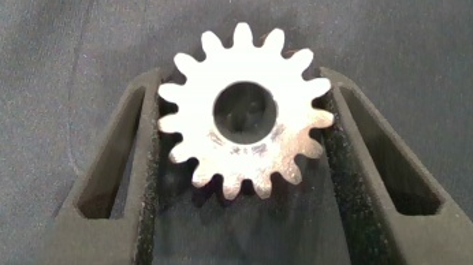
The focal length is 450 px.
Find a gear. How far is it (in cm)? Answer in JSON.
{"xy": [248, 116], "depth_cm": 11.6}
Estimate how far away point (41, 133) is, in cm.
13.1
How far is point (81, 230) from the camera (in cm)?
7.3
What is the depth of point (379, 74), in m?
0.125
